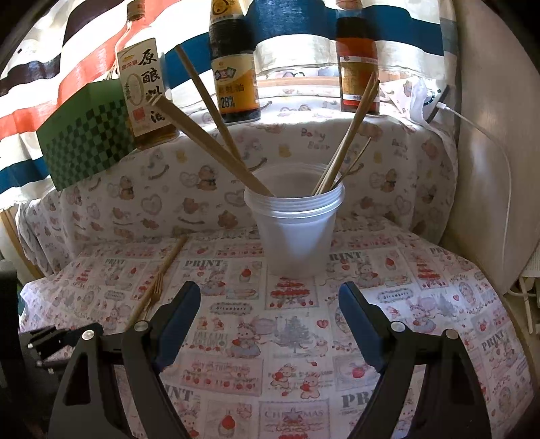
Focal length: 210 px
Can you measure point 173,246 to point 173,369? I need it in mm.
191 millimeters.

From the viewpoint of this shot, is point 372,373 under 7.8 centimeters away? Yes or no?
No.

